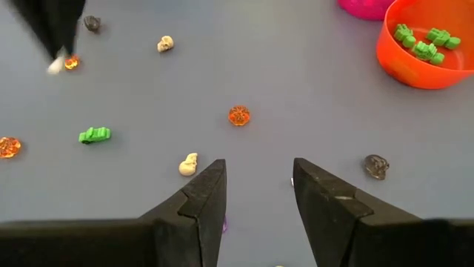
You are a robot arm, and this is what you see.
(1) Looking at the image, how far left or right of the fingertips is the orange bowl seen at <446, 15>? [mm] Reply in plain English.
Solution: Centering the tool tip on the orange bowl seen at <446, 15> calls for a sideways translation of 241 mm right.
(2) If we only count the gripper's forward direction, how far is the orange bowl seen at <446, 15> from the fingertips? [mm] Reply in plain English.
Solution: In the pointing direction, the distance still to close between the jaws and the orange bowl seen at <446, 15> is 221 mm.
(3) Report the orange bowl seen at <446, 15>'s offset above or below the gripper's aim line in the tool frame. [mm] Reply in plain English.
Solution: The up/down move of the end effector in its own frame that lines it up with the orange bowl seen at <446, 15> is 86 mm up.
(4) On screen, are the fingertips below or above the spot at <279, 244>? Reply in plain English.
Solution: In the photo, the fingertips are above the spot at <279, 244>.
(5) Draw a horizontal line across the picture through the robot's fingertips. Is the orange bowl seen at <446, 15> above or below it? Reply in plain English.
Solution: In the picture, the orange bowl seen at <446, 15> is above the robot's fingertips.
